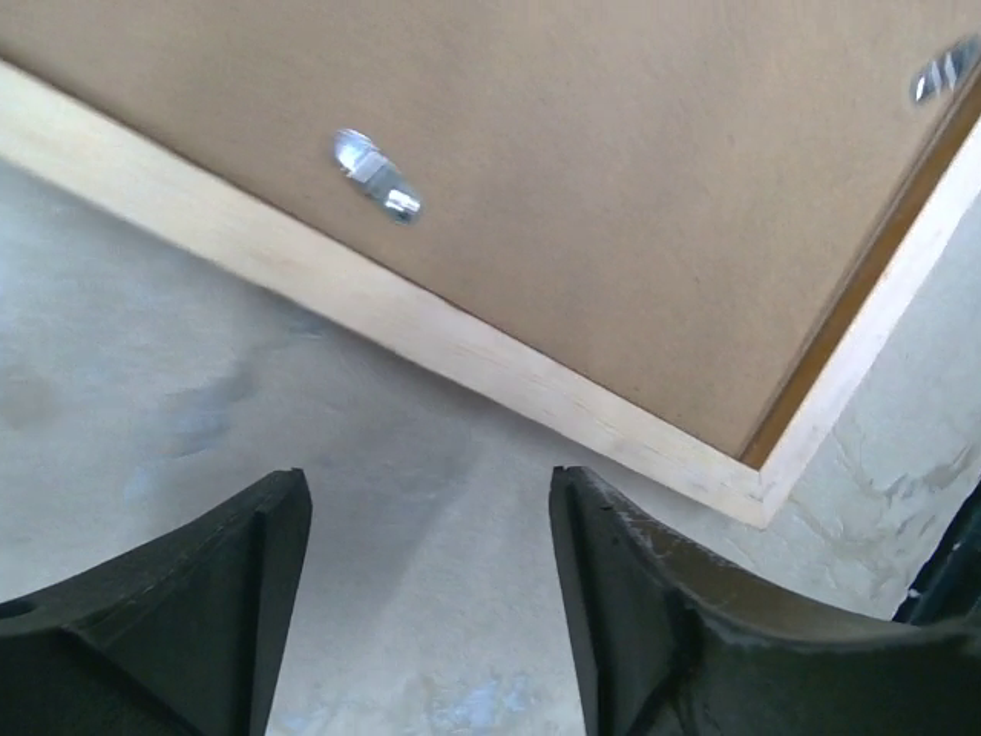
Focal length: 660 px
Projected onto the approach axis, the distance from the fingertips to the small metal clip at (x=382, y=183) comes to 4.4 centimetres.
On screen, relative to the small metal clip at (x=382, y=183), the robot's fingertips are lower.
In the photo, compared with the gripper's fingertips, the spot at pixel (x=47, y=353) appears higher.
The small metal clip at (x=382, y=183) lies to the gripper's left.
